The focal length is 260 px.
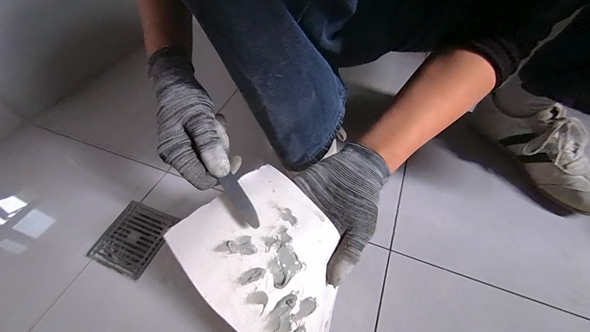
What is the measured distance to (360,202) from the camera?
249mm

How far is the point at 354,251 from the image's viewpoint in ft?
0.789

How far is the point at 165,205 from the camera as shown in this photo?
0.433m

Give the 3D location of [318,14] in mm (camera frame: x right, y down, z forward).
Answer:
(20, -125, 214)

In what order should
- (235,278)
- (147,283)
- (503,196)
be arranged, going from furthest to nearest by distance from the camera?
(503,196) → (147,283) → (235,278)

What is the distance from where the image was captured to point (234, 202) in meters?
0.235

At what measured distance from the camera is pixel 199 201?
0.430 meters

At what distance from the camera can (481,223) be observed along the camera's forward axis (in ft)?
1.268

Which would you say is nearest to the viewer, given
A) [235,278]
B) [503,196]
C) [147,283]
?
[235,278]

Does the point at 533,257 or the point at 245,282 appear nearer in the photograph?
the point at 245,282

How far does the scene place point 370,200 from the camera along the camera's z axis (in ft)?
0.814

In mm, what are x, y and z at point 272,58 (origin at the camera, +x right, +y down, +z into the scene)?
(-17, -84, 203)

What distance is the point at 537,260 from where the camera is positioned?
0.359 metres

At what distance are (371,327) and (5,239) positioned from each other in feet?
3.326

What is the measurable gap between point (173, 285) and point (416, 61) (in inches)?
24.63

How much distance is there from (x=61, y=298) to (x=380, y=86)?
2.270 feet

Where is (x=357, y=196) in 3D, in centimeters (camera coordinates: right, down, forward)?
(6.1, 2.9, 25.1)

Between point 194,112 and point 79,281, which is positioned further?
point 79,281

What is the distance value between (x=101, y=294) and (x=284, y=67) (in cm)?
38.9

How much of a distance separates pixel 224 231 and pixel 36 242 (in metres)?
0.907

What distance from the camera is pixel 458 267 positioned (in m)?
0.356

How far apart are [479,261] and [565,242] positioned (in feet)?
0.452

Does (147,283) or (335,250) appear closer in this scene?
(335,250)
